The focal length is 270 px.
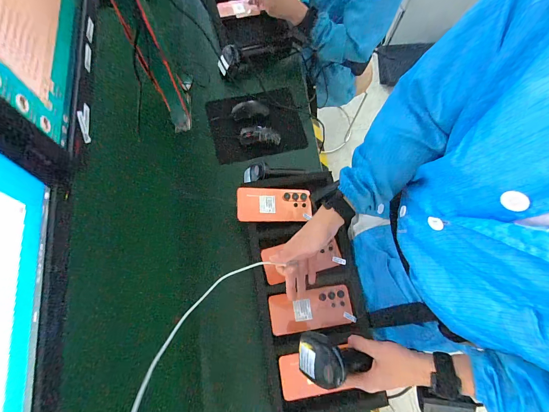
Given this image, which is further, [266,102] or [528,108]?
[266,102]

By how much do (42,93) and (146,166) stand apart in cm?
49.3

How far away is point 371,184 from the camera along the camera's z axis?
422 mm

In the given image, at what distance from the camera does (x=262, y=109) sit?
2.637 ft

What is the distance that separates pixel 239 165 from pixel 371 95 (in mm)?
1256

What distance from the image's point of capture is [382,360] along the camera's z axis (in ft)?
1.37

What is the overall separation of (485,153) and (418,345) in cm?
36.5

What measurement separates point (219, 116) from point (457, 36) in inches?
23.80

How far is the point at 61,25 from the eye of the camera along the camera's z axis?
0.28 m

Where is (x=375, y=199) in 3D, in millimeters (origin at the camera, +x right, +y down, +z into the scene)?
(158, -11, 429)

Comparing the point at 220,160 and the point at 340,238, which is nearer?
the point at 340,238

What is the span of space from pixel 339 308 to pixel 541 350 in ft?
1.19

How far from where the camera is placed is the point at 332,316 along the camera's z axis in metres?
0.60

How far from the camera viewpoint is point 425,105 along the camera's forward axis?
0.37 meters

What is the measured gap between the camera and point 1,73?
18.8 cm

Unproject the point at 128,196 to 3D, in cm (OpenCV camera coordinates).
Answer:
(-36.6, -2.3, 69.1)

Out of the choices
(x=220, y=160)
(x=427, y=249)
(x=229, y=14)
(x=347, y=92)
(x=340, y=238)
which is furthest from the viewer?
(x=347, y=92)

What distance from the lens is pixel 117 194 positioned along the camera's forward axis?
0.67 meters

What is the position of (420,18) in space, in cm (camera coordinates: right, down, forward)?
(73.8, -94.8, 138.9)

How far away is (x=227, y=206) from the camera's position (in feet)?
2.65

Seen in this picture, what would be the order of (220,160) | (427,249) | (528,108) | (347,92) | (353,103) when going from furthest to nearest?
(353,103) → (347,92) → (220,160) → (427,249) → (528,108)

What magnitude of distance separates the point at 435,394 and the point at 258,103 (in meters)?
0.75

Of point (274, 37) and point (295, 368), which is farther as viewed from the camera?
point (274, 37)
